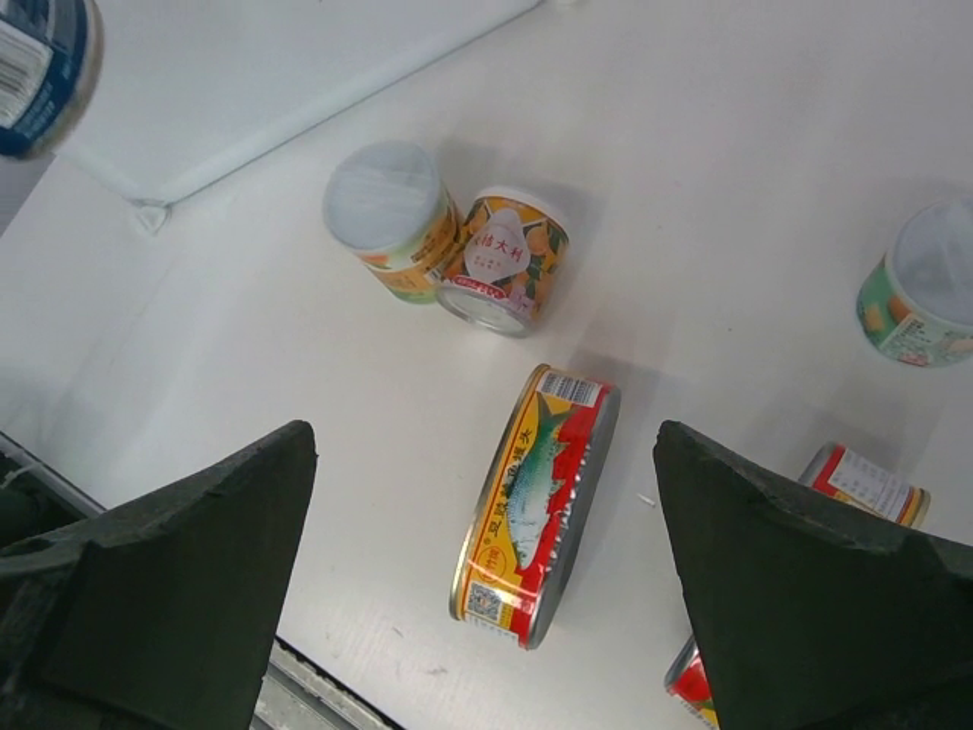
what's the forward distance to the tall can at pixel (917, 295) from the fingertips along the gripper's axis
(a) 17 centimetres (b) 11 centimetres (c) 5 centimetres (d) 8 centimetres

(b) 11 centimetres

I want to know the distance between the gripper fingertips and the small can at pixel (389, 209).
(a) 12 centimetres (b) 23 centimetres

(b) 23 centimetres

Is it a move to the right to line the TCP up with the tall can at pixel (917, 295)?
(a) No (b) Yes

(b) Yes

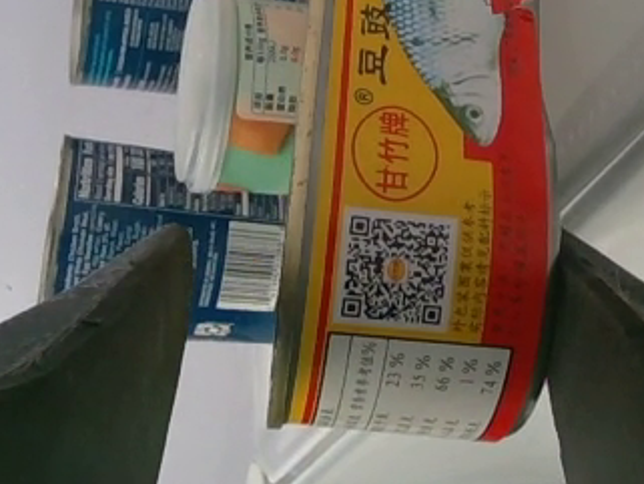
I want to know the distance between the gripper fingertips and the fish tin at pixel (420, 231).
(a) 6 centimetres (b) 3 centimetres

(b) 3 centimetres

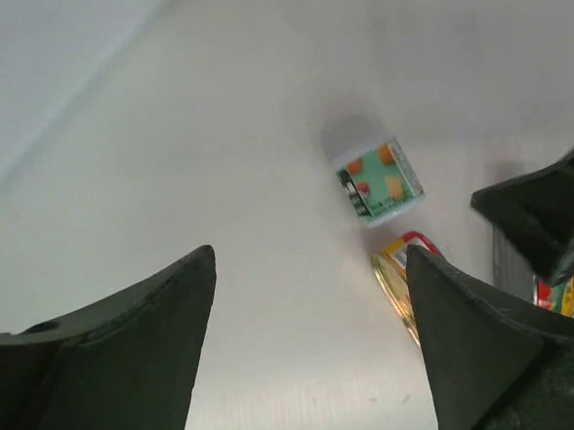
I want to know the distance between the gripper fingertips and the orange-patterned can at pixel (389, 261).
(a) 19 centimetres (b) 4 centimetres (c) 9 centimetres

(a) 19 centimetres

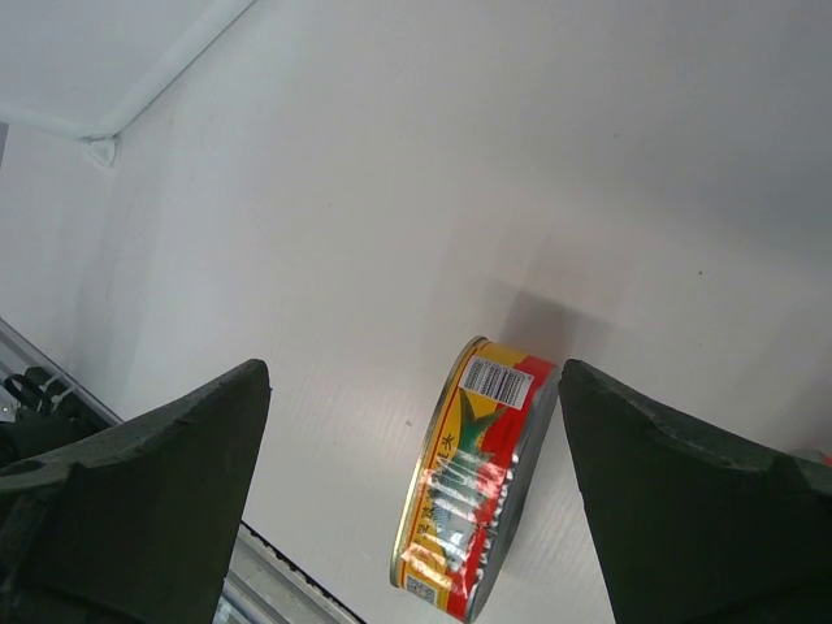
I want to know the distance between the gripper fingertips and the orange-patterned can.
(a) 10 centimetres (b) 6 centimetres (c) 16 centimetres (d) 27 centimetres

(a) 10 centimetres

